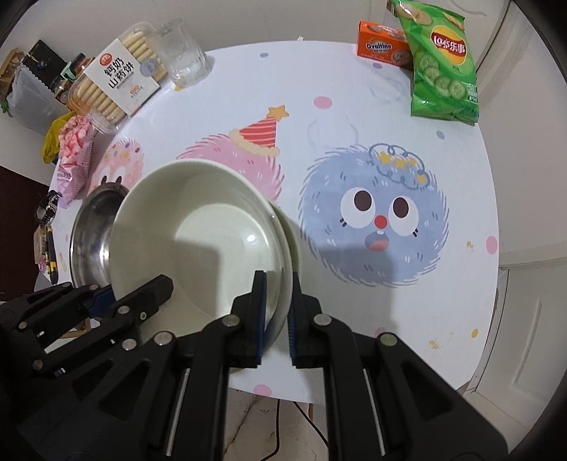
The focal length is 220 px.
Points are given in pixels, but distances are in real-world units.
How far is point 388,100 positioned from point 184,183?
28.4cm

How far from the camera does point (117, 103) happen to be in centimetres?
28.0

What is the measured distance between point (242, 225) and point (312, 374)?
18.2 cm

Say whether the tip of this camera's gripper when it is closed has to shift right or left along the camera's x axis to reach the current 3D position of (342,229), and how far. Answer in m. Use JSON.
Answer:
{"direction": "right", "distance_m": 0.070}

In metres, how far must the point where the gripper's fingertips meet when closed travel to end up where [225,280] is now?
0.039

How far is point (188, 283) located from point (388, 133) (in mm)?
273

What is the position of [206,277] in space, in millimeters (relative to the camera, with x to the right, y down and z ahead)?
(-49, 40, 149)

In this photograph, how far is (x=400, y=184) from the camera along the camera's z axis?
215mm

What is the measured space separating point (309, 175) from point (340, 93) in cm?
13.7

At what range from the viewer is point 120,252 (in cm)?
11.3

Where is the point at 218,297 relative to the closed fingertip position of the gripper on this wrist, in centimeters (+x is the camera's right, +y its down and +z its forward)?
(-4.1, 1.7, 1.7)

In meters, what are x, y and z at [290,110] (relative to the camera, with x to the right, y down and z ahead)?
(0.022, -0.148, 0.258)

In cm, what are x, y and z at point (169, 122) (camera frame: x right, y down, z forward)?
(-16.7, -16.1, 29.4)

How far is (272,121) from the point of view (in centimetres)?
25.9

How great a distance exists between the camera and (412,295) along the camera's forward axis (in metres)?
0.191

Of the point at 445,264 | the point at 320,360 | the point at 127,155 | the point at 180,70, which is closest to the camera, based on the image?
the point at 320,360

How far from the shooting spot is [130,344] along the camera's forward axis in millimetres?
65

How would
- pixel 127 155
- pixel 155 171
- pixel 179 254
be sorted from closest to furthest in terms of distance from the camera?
pixel 155 171 < pixel 179 254 < pixel 127 155

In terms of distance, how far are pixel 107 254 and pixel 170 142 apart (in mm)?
200

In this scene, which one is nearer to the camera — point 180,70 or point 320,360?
point 320,360

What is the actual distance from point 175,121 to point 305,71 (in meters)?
0.216

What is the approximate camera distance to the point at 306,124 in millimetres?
250

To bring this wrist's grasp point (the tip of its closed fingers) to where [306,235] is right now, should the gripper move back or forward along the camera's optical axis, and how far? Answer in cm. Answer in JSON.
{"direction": "forward", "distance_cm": 9.5}

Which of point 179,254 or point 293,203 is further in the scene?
point 293,203

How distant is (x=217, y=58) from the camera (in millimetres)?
313

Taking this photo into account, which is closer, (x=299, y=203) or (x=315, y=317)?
(x=315, y=317)

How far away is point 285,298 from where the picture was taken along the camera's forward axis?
0.286 feet
